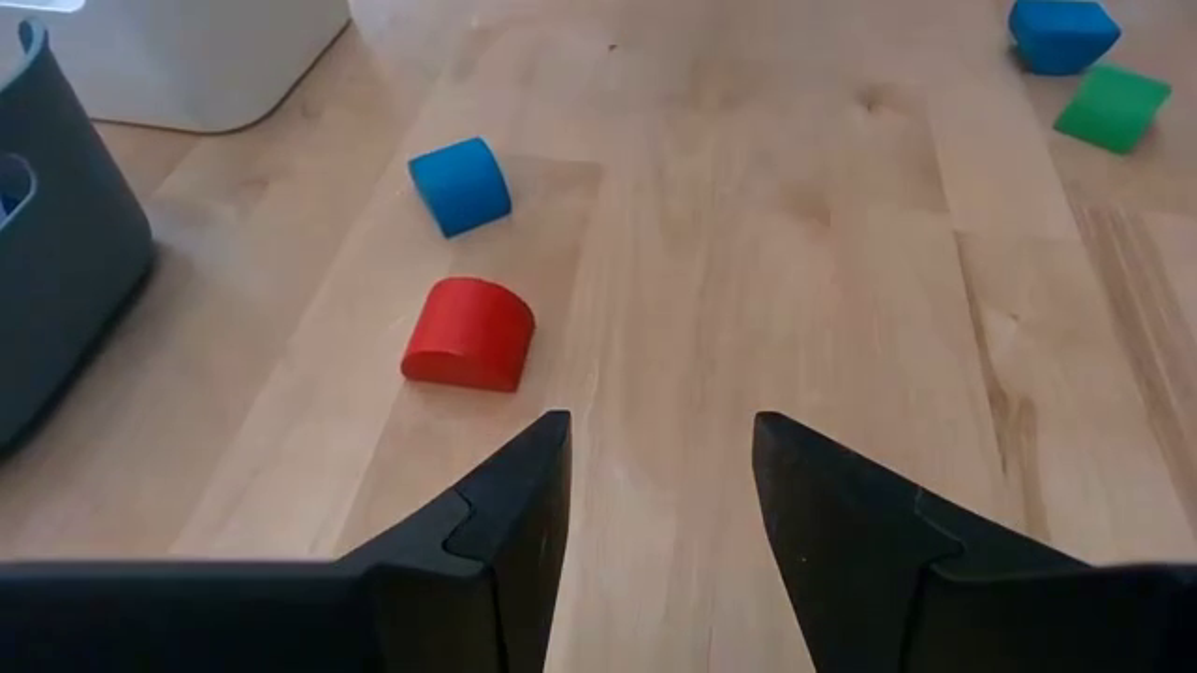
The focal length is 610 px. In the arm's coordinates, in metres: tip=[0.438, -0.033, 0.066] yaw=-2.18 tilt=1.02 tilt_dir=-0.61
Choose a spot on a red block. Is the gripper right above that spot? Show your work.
Red block: at (472, 337)
Spot straight below the gripper: (639, 572)
Error right in the image ≈ -0.052 m
Error up in the image ≈ 0.065 m
Image right, in the arm's axes = (cos(yaw), sin(yaw)) = (cos(-2.18), sin(-2.18)) = (-0.572, -0.820)
Image up, in the arm's axes = (-sin(yaw), cos(yaw)) = (0.820, -0.572)
Move = error right × image right + error up × image up = -0.052 × (-0.572, -0.820) + 0.065 × (0.820, -0.572) = (0.083, 0.005) m
Goal = tip + move = (0.438, -0.033) + (0.083, 0.005) = (0.521, -0.028) m
Distance to move = √(0.083² + 0.005²) = 0.083 m
Lined up (within 0.02 m)? 0.083 ≥ 0.02, so no
